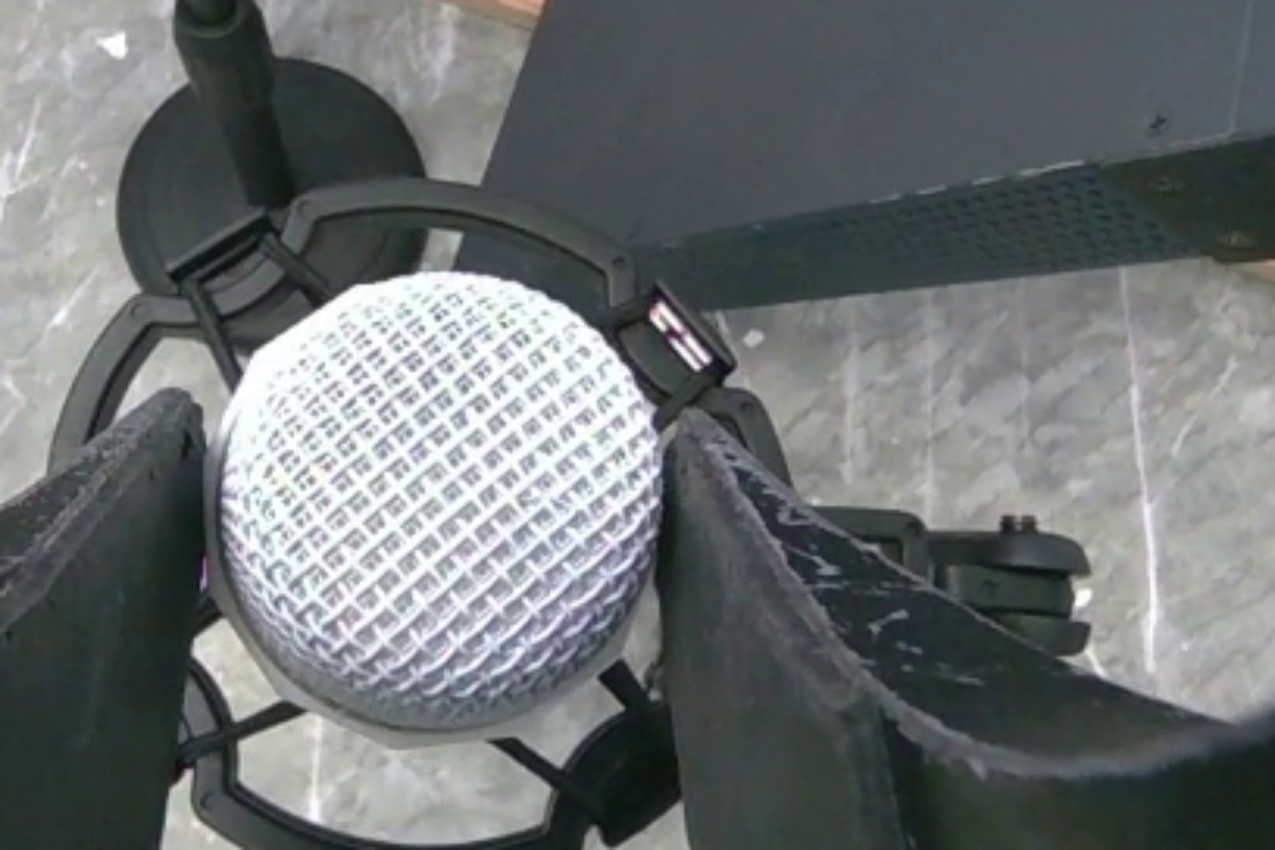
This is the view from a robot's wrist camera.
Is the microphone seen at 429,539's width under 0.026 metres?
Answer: No.
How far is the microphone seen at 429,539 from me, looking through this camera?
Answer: 0.125 metres.
